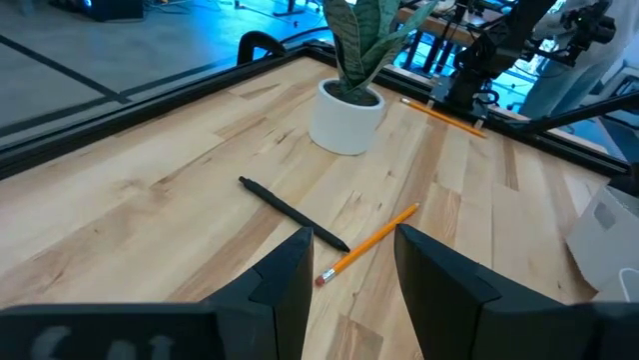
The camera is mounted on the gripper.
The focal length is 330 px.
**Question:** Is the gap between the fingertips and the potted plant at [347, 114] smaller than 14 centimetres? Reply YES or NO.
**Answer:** NO

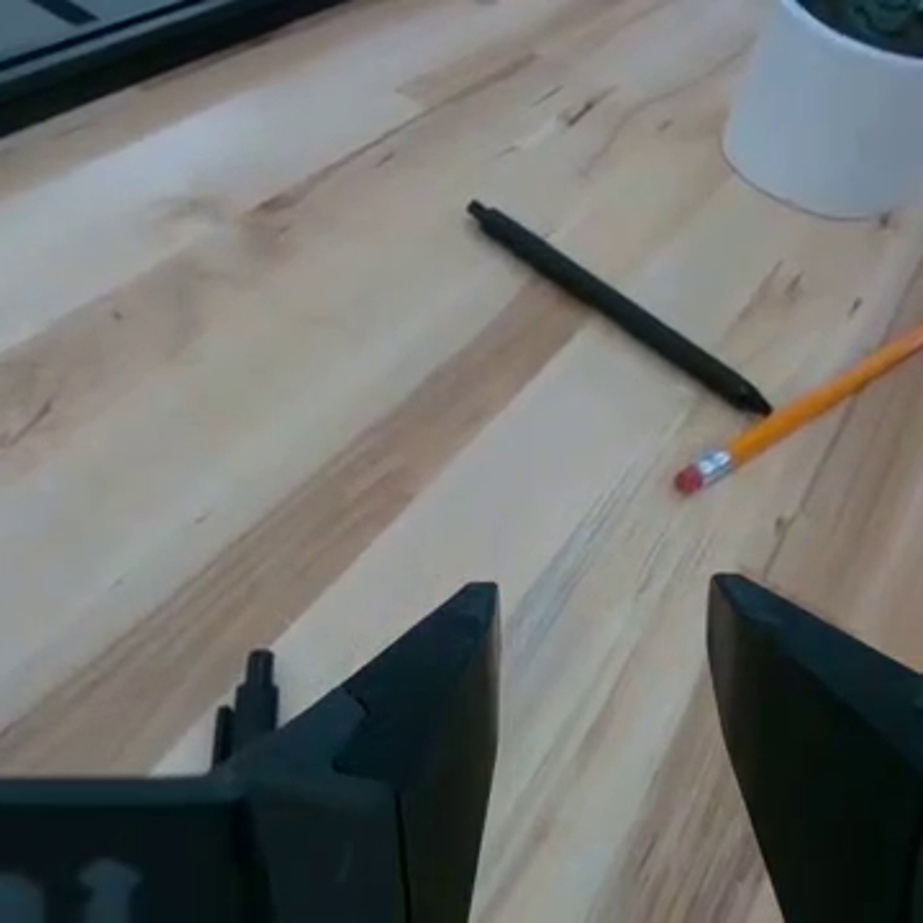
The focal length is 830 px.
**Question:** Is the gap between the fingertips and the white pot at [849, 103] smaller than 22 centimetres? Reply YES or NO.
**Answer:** NO

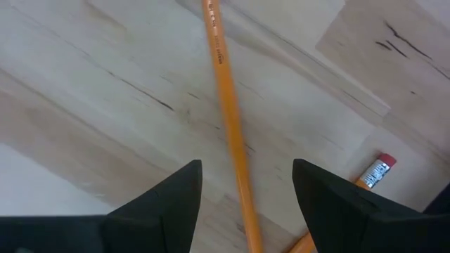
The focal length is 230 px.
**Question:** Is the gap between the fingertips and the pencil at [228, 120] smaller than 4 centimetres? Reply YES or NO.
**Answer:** YES

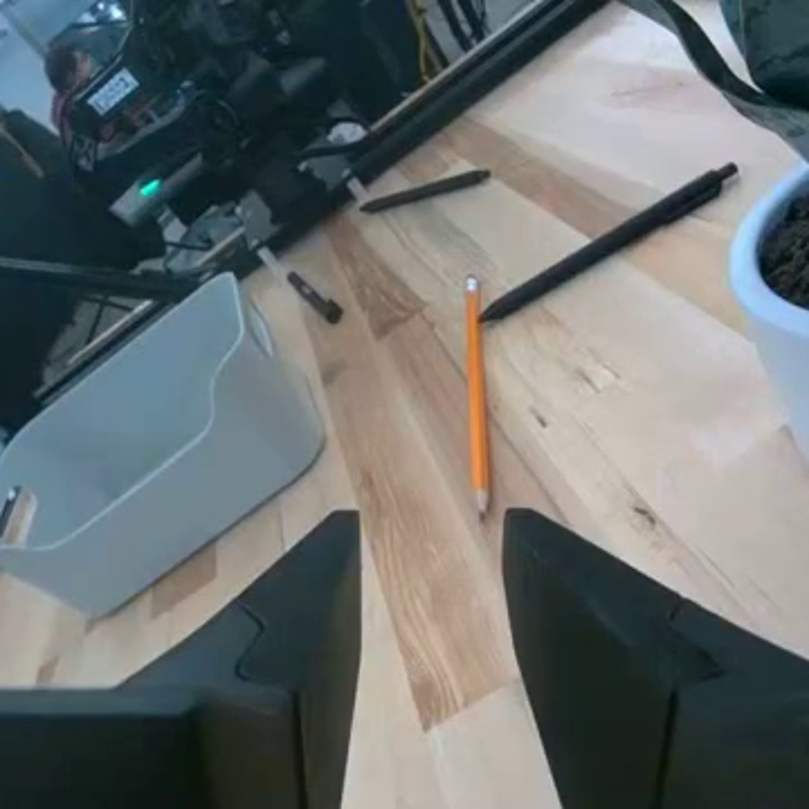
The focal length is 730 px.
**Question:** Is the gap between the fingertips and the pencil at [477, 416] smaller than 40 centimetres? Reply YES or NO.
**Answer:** YES

